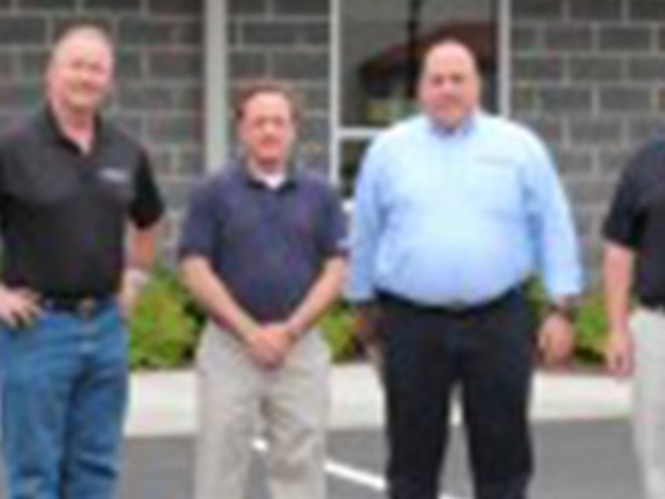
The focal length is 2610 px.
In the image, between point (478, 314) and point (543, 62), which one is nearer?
point (478, 314)

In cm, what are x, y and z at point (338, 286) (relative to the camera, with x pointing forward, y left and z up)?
(851, -2, -12)

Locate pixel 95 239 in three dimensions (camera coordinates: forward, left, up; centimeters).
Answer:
(830, 75, 3)

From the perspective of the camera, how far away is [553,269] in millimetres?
8553

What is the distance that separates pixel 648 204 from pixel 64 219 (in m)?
1.94

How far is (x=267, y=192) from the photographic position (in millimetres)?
8507

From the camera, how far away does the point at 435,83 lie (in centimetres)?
859

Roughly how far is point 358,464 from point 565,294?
4.51m

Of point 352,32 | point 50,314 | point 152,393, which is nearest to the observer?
point 50,314

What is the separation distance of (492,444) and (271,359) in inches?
32.7

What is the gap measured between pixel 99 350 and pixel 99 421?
23 centimetres

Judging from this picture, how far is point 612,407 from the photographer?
1527cm

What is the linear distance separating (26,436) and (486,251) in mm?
1602

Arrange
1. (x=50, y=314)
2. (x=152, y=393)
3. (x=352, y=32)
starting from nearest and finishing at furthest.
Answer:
(x=50, y=314), (x=152, y=393), (x=352, y=32)

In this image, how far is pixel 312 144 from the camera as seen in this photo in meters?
18.0

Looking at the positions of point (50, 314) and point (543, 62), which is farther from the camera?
point (543, 62)

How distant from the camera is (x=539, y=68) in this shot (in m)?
18.6

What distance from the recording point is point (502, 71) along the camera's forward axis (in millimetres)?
18490

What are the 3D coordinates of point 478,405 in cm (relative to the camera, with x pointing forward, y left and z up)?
(863, -48, -51)

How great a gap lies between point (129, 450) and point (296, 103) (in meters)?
5.13

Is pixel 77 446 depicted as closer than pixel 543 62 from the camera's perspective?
Yes

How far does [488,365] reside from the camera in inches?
339

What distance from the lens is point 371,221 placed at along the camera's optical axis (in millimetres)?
8743
